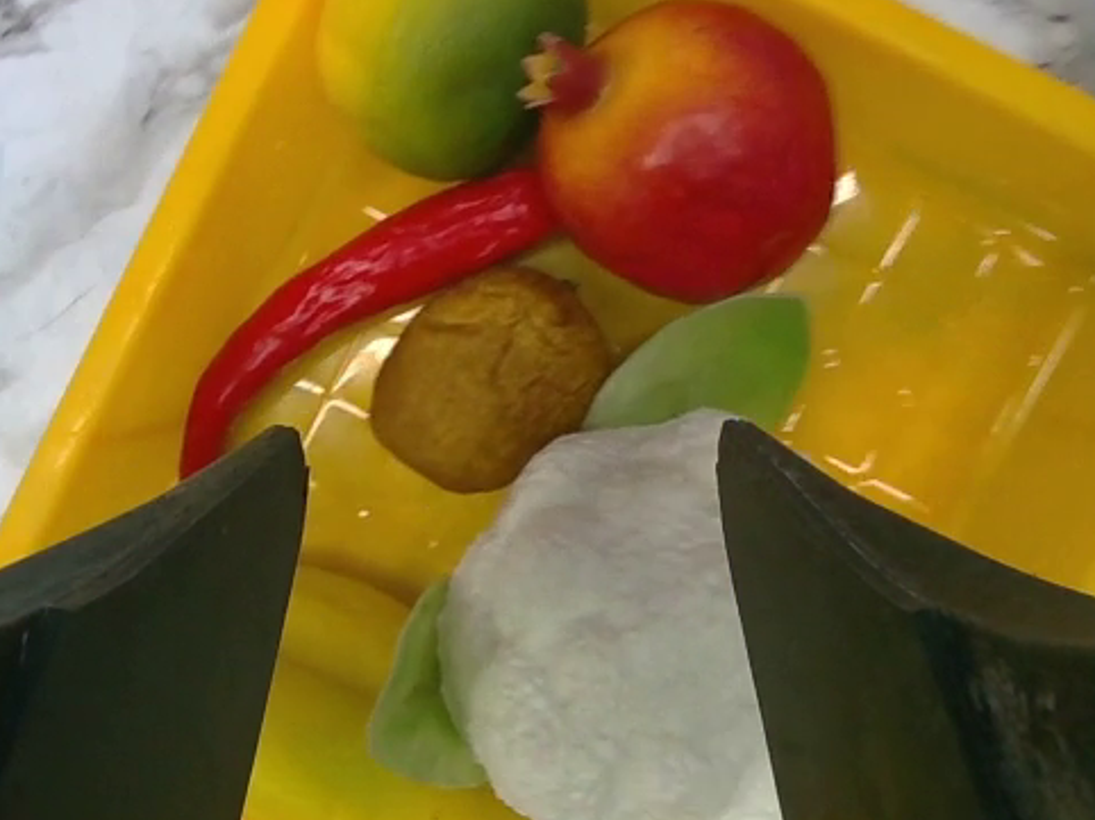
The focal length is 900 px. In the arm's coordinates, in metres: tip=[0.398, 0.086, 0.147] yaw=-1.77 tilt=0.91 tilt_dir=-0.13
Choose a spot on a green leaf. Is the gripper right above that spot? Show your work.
Green leaf: pixel (732, 357)
Where the gripper would land: (549, 414)
Error right in the image ≈ 0.046 m
Error up in the image ≈ 0.014 m
Image right, in the arm's axes = (cos(yaw), sin(yaw)) = (cos(-1.77), sin(-1.77)) = (-0.198, -0.980)
Image up, in the arm's axes = (-sin(yaw), cos(yaw)) = (0.980, -0.198)
Move = error right * image right + error up * image up = 0.046 * (-0.198, -0.980) + 0.014 * (0.980, -0.198) = (0.005, -0.048) m
New position = tip + move = (0.398, 0.086) + (0.005, -0.048) = (0.403, 0.038) m
Distance to move = sqrt(0.005^2 + (-0.048)^2) = 0.048 m
Lined up (within 0.02 m)? 0.048 >= 0.02, so no
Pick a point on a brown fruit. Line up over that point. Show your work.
Brown fruit: pixel (496, 369)
Where the gripper would land: (549, 414)
Error right in the image ≈ -0.014 m
Error up in the image ≈ 0.012 m
Image right, in the arm's axes = (cos(yaw), sin(yaw)) = (cos(-1.77), sin(-1.77)) = (-0.198, -0.980)
Image up, in the arm's axes = (-sin(yaw), cos(yaw)) = (0.980, -0.198)
Move = error right * image right + error up * image up = -0.014 * (-0.198, -0.980) + 0.012 * (0.980, -0.198) = (0.015, 0.011) m
New position = tip + move = (0.398, 0.086) + (0.015, 0.011) = (0.413, 0.097) m
Distance to move = sqrt(0.015^2 + 0.011^2) = 0.019 m
Lined up before the move (within 0.02 m)? 0.019 < 0.02, so yes
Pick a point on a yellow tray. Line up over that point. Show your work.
Yellow tray: pixel (1030, 282)
Where the gripper would land: (549, 414)
Error right in the image ≈ 0.138 m
Error up in the image ≈ 0.035 m
Image right, in the arm's axes = (cos(yaw), sin(yaw)) = (cos(-1.77), sin(-1.77)) = (-0.198, -0.980)
Image up, in the arm's axes = (-sin(yaw), cos(yaw)) = (0.980, -0.198)
Move = error right * image right + error up * image up = 0.138 * (-0.198, -0.980) + 0.035 * (0.980, -0.198) = (0.007, -0.142) m
New position = tip + move = (0.398, 0.086) + (0.007, -0.142) = (0.405, -0.056) m
Distance to move = sqrt(0.007^2 + (-0.142)^2) = 0.142 m
Lined up before the move (within 0.02 m)? 0.142 >= 0.02, so no
